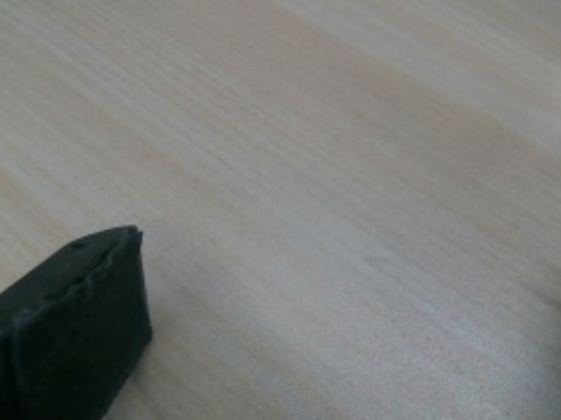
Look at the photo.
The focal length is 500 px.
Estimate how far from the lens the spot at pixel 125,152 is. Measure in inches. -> about 4.8 inches
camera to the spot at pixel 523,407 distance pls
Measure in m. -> about 0.088 meters
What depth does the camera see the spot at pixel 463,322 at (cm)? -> about 9.6 centimeters
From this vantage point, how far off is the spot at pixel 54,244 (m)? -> about 0.111 meters
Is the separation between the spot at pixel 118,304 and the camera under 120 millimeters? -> yes
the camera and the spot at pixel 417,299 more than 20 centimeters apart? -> no
